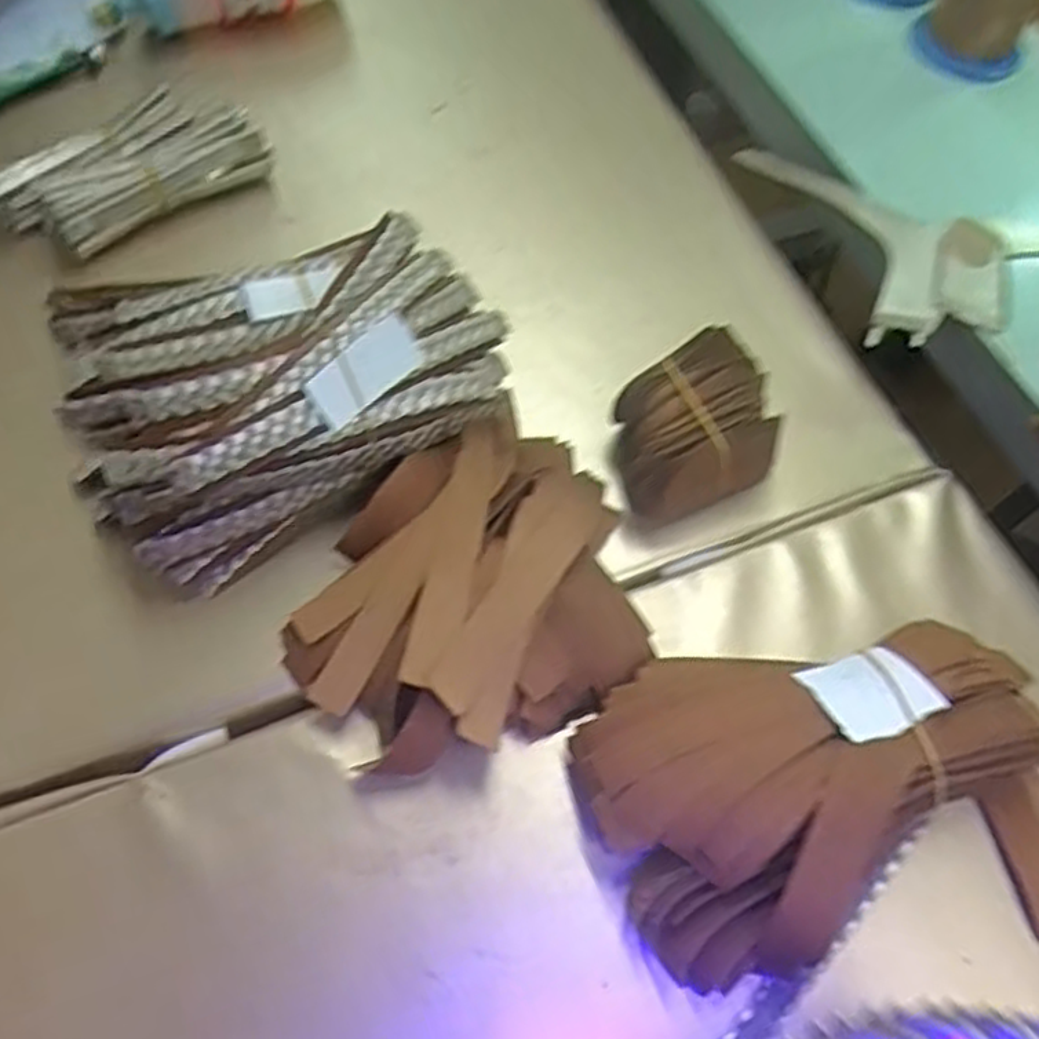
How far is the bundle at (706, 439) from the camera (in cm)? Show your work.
Edges: (612, 462), (764, 393)
Physical size ≈ 7.6 cm
Size in the image = √((764 - 612)² + (462 - 393)²) = 167 px
Focal length ≈ 920 px
Depth = focal length × physical size / size in the image = 920 × 7.6 / 167 = 41.9 cm
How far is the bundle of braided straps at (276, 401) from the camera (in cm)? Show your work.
Edges: (66, 427), (507, 325)
Physical size ≈ 20.9 cm
Size in the image = √((507 - 66)² + (427 - 325)²) = 453 px
Depth = focal length × physical size / size in the image = 920 × 20.9 / 453 = 42.4 cm
